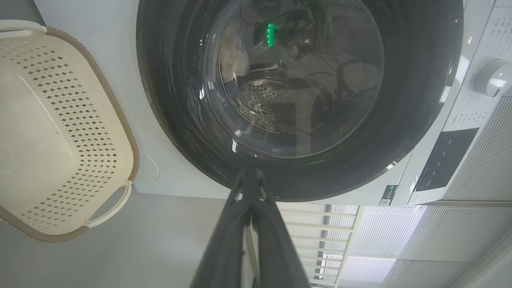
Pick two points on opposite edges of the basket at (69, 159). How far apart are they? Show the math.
Real size ≈ 30.8 cm
Edges: (69, 35), (69, 239)
Size in pixels = 239 − 35 = 204 px
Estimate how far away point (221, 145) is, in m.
0.381
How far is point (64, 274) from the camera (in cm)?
36.9
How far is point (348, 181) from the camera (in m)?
0.363
